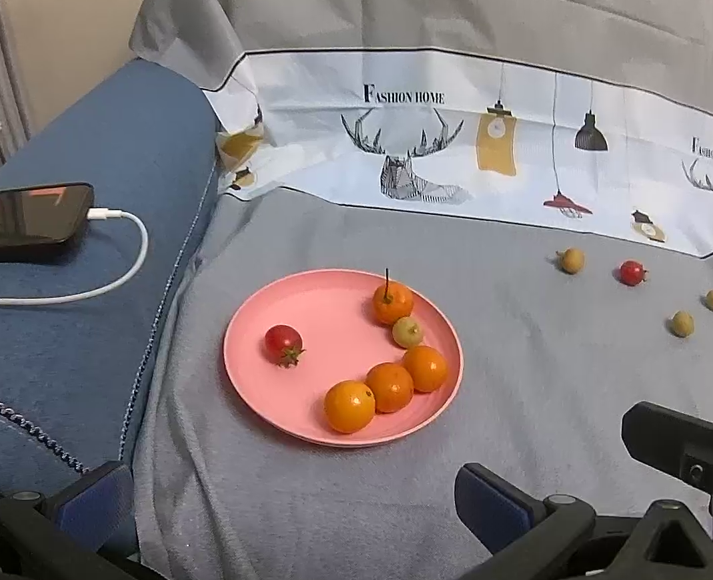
Q1. Point (x=174, y=247) vs point (x=387, y=67): is the first one nearer the camera? Format: JSON
A1. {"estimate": true}

Q2. Point (x=491, y=518) vs point (x=553, y=29): is the first one nearer the camera? Format: JSON
A2. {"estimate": true}

Q3. Point (x=165, y=416) vs point (x=470, y=137): is the first one nearer the camera? Format: JSON
A3. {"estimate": true}

Q4. How far away from the viewer does point (x=589, y=42) sit? Report lengths in m. Format: JSON
A4. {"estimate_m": 0.68}

Q5. how far is it point (x=165, y=416) to point (x=387, y=67)
Report lengths in m. Format: JSON
A5. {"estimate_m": 0.59}

